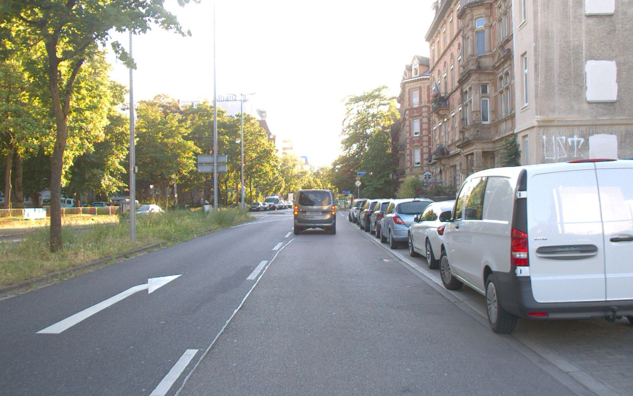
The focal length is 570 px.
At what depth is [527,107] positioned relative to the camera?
2648 cm

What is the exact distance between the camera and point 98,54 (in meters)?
14.3

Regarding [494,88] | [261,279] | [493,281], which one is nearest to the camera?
[493,281]

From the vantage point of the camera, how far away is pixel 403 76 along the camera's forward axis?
79067mm

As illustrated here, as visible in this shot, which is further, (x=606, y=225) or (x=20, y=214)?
(x=20, y=214)

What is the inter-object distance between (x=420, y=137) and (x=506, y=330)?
66.5 meters

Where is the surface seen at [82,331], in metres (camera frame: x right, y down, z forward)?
(-2.69, 1.46, 6.66)

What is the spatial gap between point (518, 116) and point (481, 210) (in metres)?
22.0

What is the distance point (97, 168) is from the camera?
5241cm

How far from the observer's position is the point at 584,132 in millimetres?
25303

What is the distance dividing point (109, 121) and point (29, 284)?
1529 inches

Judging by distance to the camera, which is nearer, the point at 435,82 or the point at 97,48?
the point at 97,48

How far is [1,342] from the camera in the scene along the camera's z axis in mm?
6125

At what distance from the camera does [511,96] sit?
95.9ft

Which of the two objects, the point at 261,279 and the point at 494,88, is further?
the point at 494,88

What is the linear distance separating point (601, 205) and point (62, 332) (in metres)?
6.01

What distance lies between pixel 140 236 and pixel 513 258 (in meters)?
14.9

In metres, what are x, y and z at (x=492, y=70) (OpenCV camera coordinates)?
(9.93, -6.86, 32.33)

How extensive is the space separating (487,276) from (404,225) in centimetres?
1029

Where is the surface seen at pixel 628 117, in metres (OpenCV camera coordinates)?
(13.78, -3.38, 25.21)

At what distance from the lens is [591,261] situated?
5326 millimetres

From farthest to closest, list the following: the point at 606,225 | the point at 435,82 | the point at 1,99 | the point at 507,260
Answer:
the point at 435,82 > the point at 1,99 > the point at 507,260 > the point at 606,225

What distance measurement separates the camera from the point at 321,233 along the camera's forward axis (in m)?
25.9
